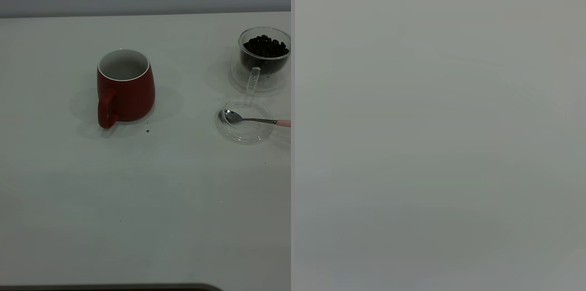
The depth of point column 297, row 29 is 56.2 cm.
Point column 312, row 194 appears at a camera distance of 50.4 cm.
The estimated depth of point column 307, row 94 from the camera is 53.8 cm.
